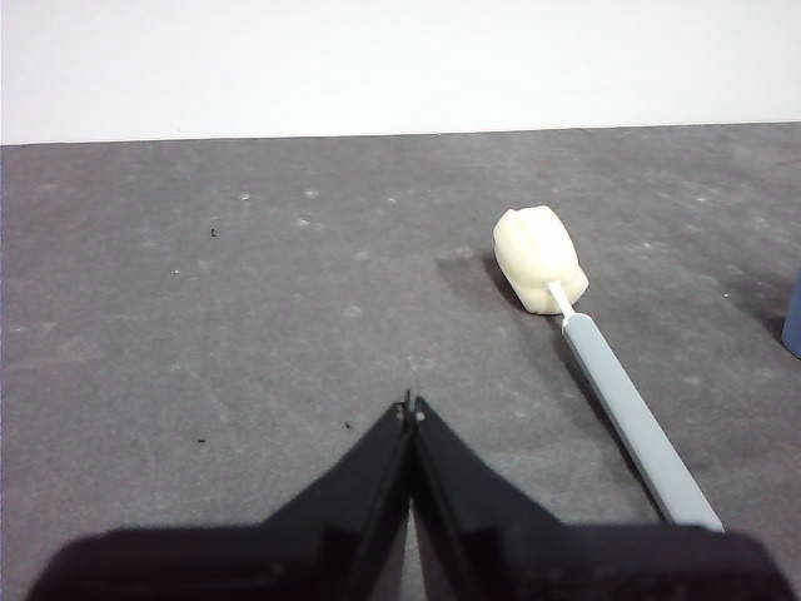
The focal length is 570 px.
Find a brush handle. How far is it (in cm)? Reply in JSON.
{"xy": [677, 493], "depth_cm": 25.6}
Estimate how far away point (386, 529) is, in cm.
9.5
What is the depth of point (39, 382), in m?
0.312
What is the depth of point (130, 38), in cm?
61.3
